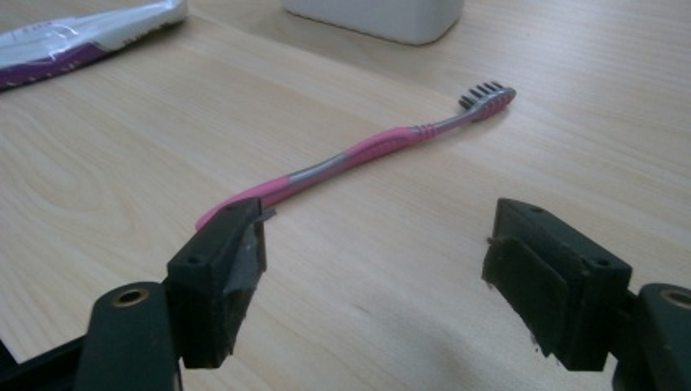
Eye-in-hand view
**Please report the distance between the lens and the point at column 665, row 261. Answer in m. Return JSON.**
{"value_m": 0.142}

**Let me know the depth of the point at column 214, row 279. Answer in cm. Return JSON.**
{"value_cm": 6.6}

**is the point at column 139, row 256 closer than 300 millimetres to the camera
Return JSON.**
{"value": true}

